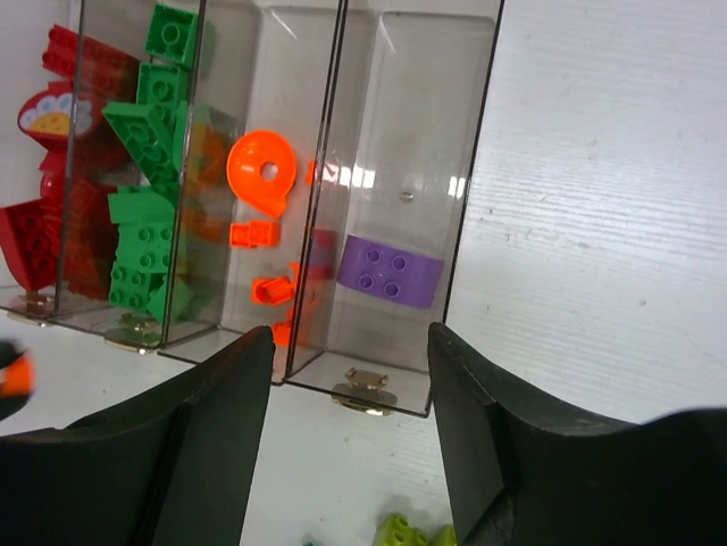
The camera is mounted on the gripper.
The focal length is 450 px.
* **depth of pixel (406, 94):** 28 centimeters
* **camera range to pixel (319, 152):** 23 centimeters
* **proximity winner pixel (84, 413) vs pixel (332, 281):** pixel (332, 281)
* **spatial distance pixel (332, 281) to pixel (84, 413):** 24 centimeters
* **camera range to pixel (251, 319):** 31 centimeters
